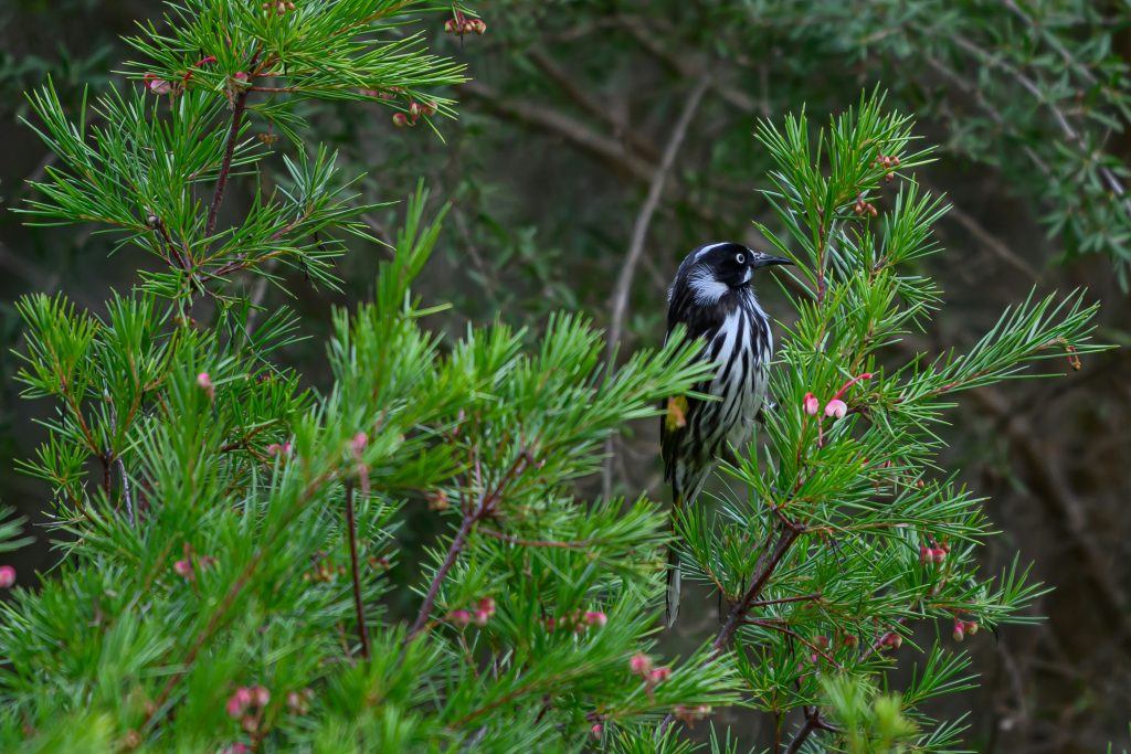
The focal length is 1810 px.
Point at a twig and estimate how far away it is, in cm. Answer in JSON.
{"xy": [640, 243], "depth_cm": 95.3}
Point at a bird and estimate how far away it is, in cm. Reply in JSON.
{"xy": [731, 381], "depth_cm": 88.7}
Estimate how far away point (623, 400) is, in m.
0.52
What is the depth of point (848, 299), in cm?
59.5
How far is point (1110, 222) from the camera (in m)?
0.86
